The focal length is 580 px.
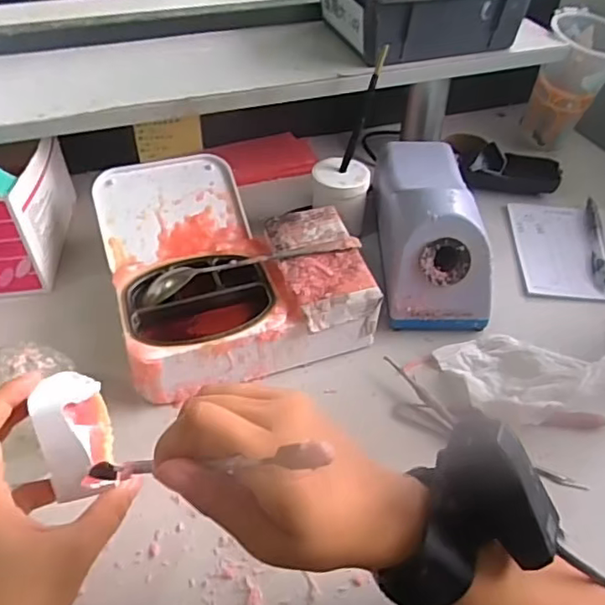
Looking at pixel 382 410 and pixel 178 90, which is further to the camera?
pixel 178 90

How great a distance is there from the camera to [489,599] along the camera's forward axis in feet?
0.883

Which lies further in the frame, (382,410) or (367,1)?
(367,1)

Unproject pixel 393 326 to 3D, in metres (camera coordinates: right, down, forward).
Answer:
(0.077, 0.020, 0.481)

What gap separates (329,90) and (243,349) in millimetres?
253

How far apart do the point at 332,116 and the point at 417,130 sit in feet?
0.373

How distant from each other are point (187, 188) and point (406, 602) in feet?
1.269

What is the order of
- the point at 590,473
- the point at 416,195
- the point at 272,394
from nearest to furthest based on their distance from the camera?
the point at 272,394 → the point at 590,473 → the point at 416,195

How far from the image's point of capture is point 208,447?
0.767ft

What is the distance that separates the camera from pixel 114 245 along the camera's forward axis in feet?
1.644

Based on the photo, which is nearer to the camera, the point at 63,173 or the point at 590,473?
the point at 590,473

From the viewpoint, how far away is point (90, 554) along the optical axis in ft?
0.983

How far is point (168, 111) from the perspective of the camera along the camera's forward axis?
49.5 cm

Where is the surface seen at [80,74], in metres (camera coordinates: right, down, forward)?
(-0.199, -0.204, 0.523)

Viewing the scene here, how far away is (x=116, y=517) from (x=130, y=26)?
46.1 cm

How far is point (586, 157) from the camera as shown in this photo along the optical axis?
2.186ft

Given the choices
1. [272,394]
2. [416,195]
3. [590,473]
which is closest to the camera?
[272,394]

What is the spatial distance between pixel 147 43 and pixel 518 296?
42.8 centimetres

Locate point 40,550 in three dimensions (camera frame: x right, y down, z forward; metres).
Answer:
(-0.126, 0.119, 0.284)

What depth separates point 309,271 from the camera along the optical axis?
17.48 inches

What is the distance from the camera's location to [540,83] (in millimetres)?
635

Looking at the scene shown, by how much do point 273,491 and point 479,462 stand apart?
94 mm

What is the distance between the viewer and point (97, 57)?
21.34 inches
